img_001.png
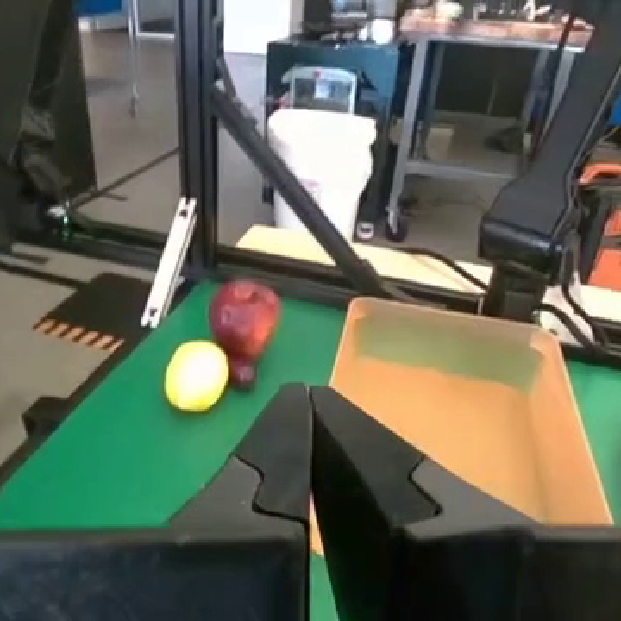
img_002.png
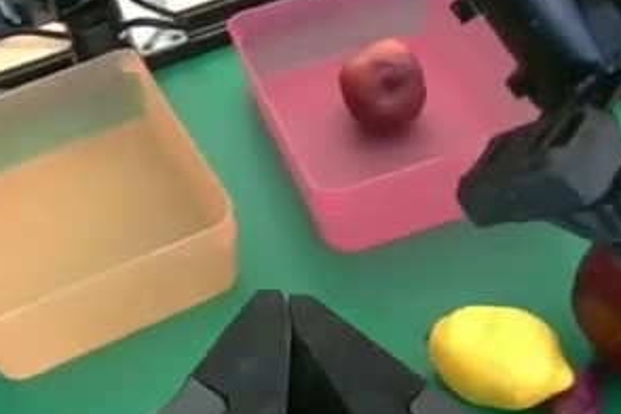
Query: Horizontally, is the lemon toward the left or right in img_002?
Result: right
